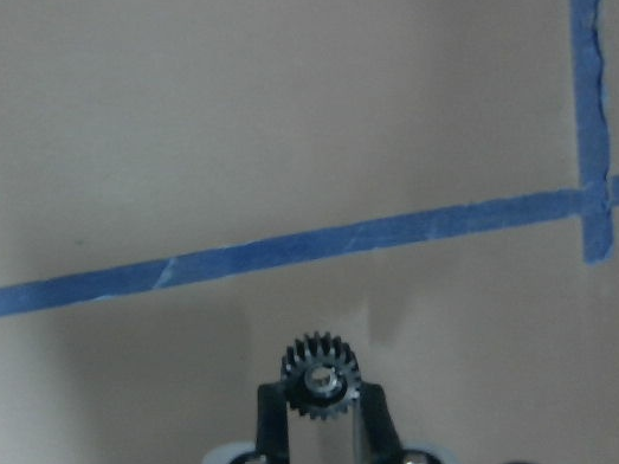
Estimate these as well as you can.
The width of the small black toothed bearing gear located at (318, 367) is 0.022 m.
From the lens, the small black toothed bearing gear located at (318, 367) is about 0.157 m away.
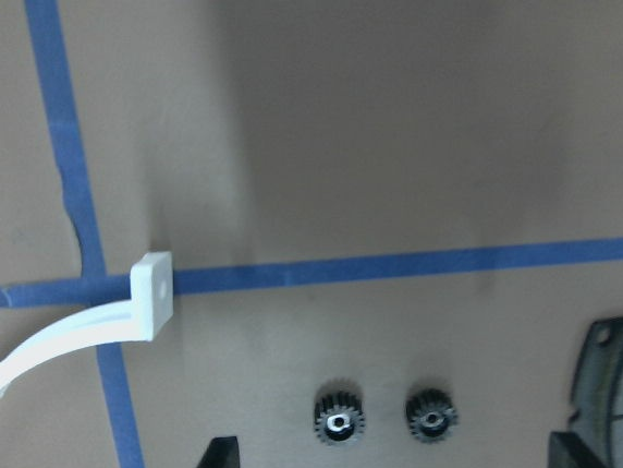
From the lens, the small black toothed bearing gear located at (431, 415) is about 0.246 m away.
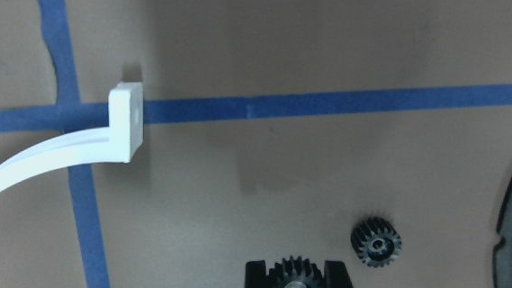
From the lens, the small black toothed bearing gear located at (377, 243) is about 0.197 m away.
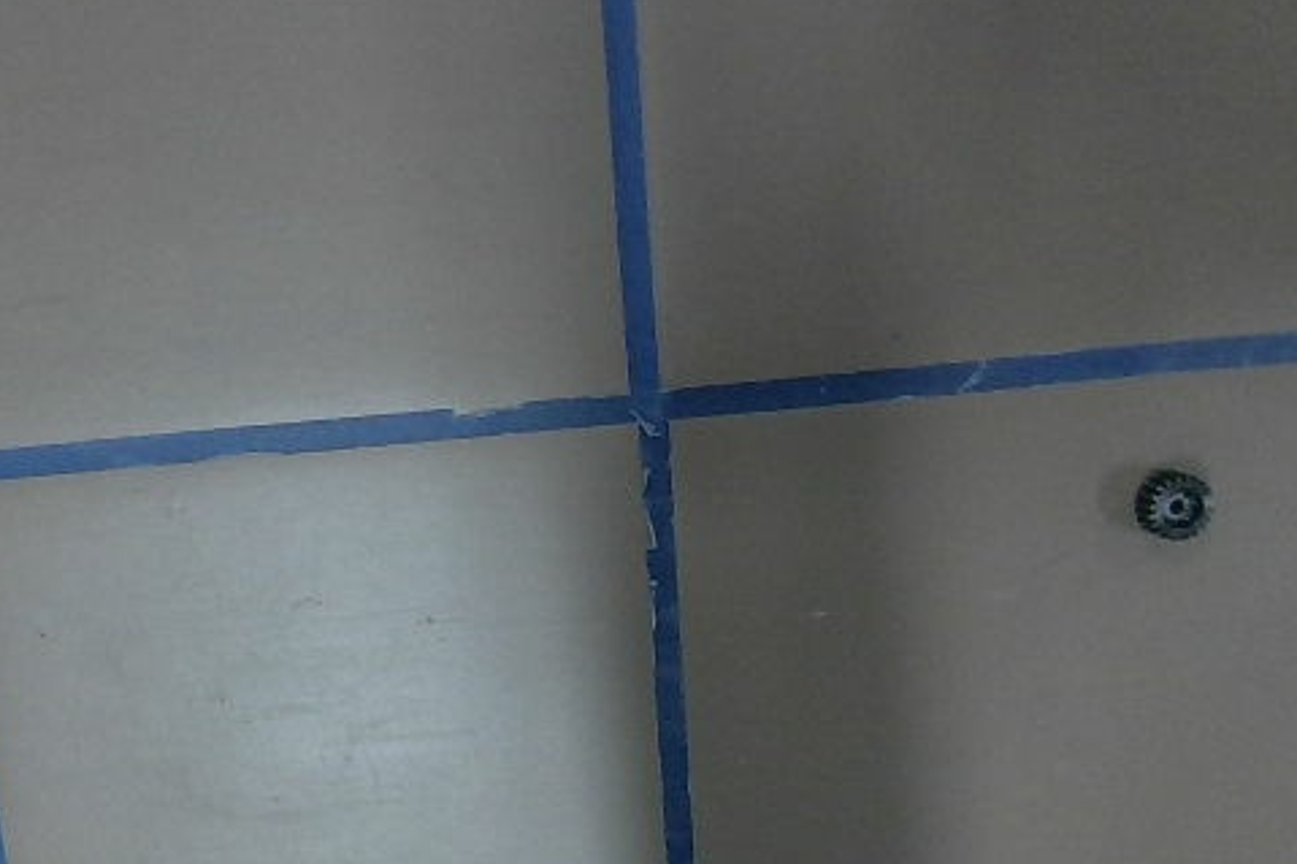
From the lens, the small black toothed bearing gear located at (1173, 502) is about 0.407 m away.
